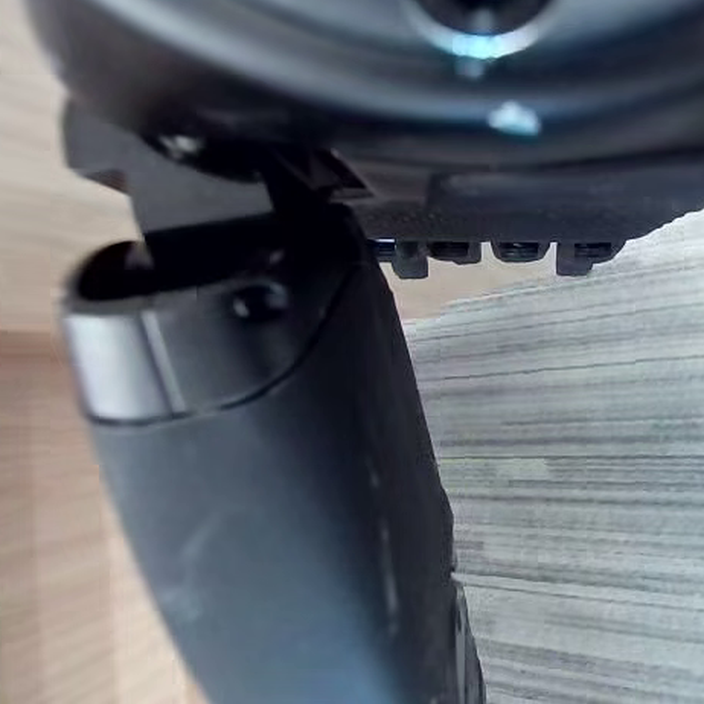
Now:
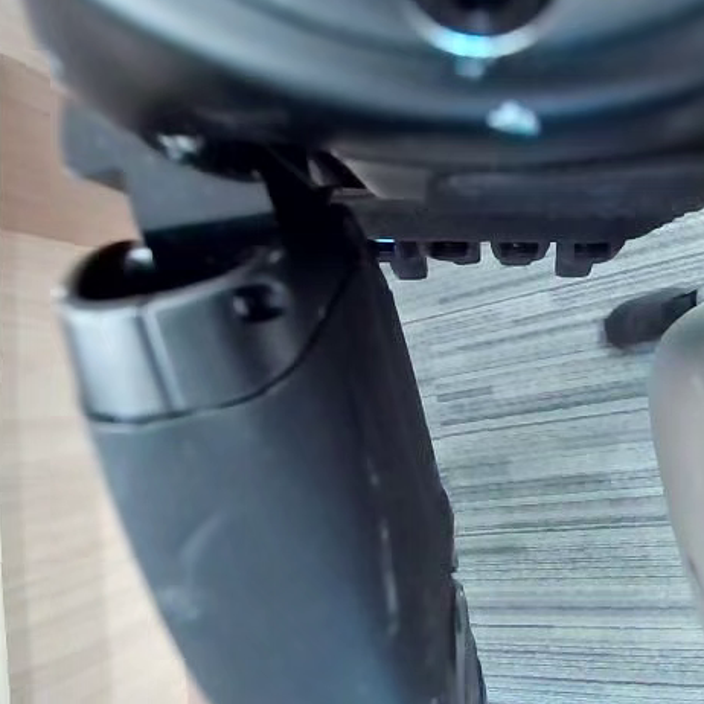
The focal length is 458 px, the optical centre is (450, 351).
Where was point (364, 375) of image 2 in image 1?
on the gripper
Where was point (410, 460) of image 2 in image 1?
on the gripper
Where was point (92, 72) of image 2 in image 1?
on the gripper
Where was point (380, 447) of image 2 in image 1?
on the gripper
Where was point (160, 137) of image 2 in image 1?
on the gripper
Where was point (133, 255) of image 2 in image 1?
on the gripper
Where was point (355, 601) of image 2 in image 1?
on the gripper
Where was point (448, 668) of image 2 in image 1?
on the gripper
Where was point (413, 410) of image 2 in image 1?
on the gripper
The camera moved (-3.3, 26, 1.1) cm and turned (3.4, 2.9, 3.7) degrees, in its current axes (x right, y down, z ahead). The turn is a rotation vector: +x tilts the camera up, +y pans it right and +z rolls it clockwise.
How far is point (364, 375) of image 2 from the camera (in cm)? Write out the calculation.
In image 1: it moves with the camera, so can't triangulate
Depth by eye ≈ 6.1 cm
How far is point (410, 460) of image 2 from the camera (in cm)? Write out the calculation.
In image 1: it moves with the camera, so can't triangulate
Depth by eye ≈ 7.4 cm
